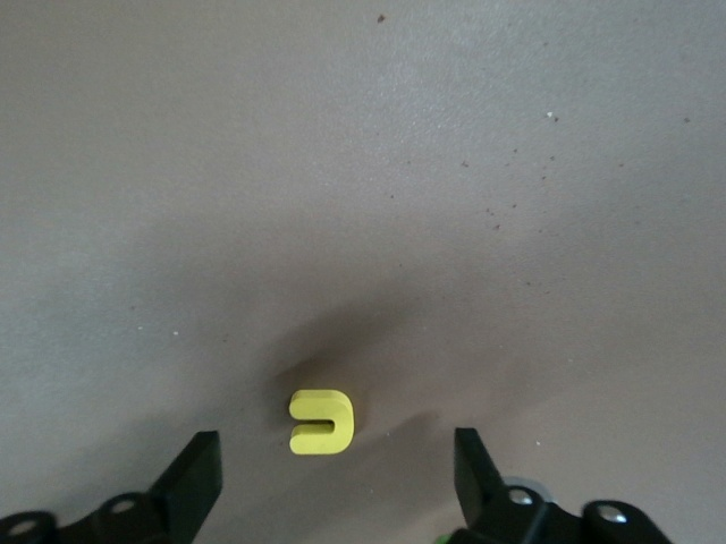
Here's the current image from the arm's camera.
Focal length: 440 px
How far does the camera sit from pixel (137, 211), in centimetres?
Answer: 16 cm.
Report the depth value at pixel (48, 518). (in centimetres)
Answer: 10 cm.
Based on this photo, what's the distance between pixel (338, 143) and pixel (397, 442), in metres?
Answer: 0.12 m.
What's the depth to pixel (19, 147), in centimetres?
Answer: 15 cm.
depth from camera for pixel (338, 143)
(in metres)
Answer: 0.16 m.
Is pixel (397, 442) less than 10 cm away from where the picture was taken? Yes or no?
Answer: No.
